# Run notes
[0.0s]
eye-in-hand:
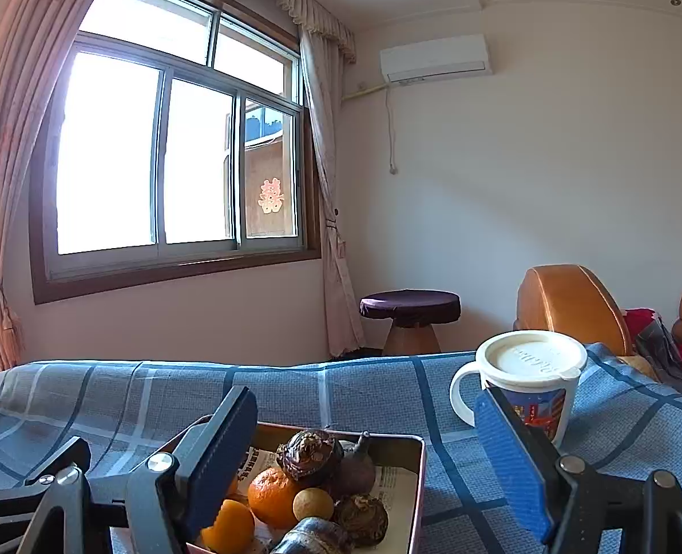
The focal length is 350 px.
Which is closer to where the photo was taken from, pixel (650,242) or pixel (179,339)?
pixel (179,339)
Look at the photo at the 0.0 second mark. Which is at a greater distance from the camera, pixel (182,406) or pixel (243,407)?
pixel (182,406)
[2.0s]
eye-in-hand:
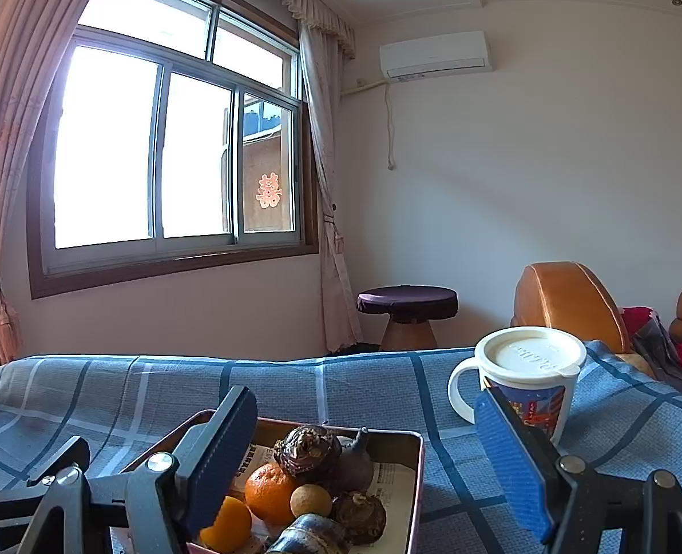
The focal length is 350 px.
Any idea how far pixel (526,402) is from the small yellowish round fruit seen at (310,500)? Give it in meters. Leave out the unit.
0.17
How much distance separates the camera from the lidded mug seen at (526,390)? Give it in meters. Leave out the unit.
0.23
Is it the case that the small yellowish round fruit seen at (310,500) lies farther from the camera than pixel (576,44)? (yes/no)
No.
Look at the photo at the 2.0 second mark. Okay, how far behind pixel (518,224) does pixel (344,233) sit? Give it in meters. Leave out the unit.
0.53
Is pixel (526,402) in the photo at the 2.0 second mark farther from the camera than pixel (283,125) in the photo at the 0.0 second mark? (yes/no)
No.
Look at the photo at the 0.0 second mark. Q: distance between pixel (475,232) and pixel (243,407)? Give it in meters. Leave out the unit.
2.38
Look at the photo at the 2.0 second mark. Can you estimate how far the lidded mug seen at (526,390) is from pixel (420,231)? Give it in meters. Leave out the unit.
2.28
